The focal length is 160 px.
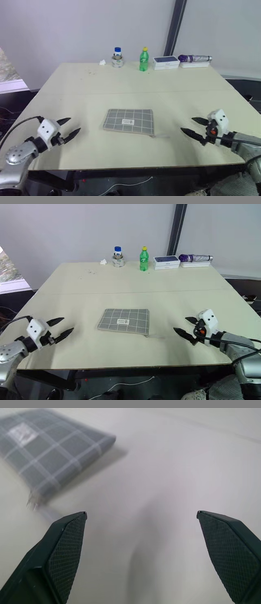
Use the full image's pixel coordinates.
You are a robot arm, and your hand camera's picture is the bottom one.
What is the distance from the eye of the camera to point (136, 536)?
0.159 m

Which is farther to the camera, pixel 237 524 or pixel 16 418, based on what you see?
pixel 16 418

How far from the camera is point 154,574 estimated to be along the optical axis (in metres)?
0.139

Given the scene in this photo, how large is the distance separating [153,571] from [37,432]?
25.6 centimetres

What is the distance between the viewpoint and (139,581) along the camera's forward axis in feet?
0.448

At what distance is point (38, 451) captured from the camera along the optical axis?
225 millimetres

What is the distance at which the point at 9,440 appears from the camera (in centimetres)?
23.6

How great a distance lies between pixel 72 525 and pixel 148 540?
0.306 ft

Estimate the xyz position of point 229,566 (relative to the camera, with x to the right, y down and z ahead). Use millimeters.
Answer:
(45, 27, 71)

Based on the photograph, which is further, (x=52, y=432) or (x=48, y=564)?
(x=52, y=432)

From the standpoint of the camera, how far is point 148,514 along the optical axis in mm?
170

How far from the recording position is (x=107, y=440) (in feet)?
0.767

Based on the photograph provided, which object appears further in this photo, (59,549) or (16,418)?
(16,418)

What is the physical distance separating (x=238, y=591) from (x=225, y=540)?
0.021m

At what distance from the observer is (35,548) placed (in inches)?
2.44

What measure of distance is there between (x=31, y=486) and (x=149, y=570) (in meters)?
0.160

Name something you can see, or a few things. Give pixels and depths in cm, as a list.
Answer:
- pouch (48, 446): 22.9 cm

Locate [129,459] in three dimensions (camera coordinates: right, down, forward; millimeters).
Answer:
(0, -64, 221)
